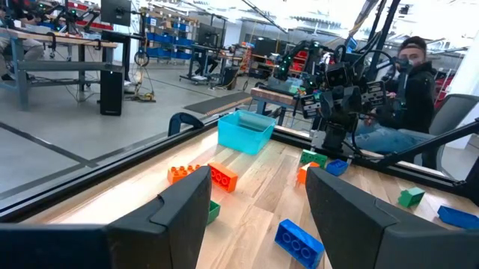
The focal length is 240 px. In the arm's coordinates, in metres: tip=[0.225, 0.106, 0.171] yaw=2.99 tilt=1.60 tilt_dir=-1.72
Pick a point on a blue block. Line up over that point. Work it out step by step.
Blue block: pixel (295, 240)
Where the gripper would land: below the image
Error right in the image: about 0.093 m
Error up in the image: about 0.167 m
Image right, in the arm's axes = (cos(yaw), sin(yaw)) = (cos(2.99), sin(2.99)) = (-0.989, 0.151)
Image up, in the arm's axes = (-sin(yaw), cos(yaw)) = (-0.151, -0.989)
Move = error right * image right + error up * image up = 0.093 * (-0.989, 0.151) + 0.167 * (-0.151, -0.989) = (-0.117, -0.151) m
Goal = tip + move = (0.225, 0.106) + (-0.117, -0.151) = (0.108, -0.045) m
Length of the move = sqrt((-0.117)^2 + (-0.151)^2) = 0.191 m
Lined up to begin with (within 0.02 m)? 0.191 >= 0.02, so no
